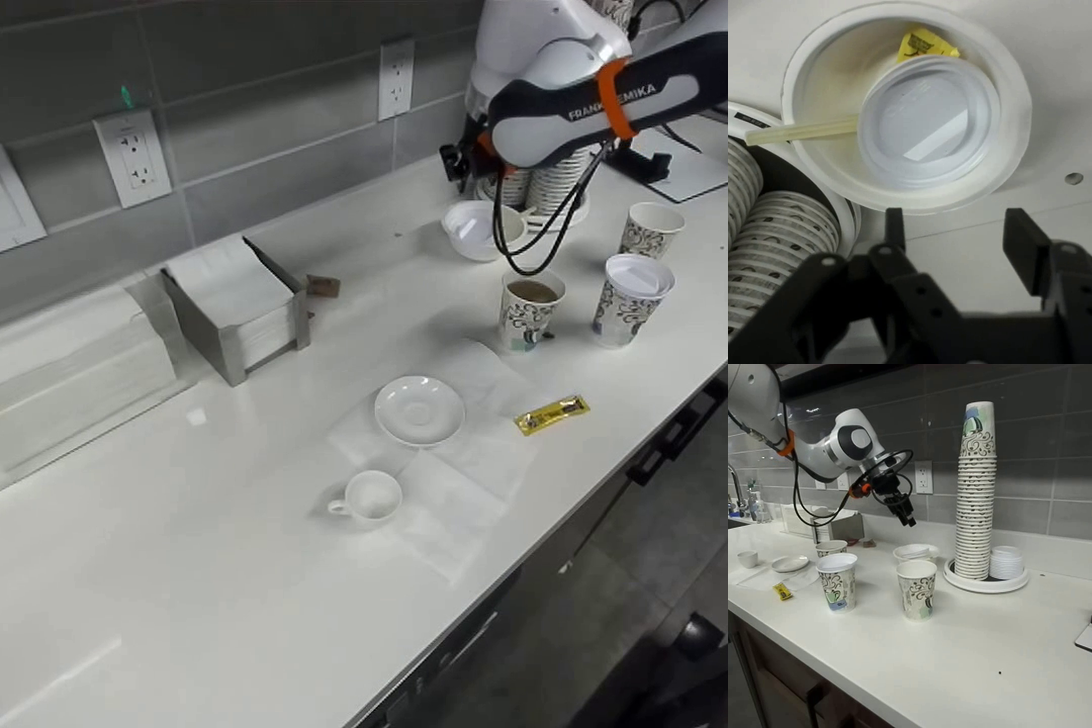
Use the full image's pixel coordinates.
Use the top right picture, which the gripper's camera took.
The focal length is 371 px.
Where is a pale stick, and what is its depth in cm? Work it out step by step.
Position in the image: (800, 131)
Edges: (745, 138), (856, 123)
Size in the image = √((856 - 745)² + (138 - 123)²) = 112 px
Physical size ≈ 7.3 cm
Distance from the camera = focal length × physical size / size in the image = 371 × 7.3 / 112 = 24.2 cm
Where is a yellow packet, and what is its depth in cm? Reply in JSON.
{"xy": [922, 45], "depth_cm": 23.2}
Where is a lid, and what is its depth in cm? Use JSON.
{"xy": [929, 122], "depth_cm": 27.2}
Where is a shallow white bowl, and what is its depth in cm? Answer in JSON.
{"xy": [830, 76], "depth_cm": 24.9}
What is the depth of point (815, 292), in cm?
10.2
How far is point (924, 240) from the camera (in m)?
0.393
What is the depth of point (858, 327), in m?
0.360
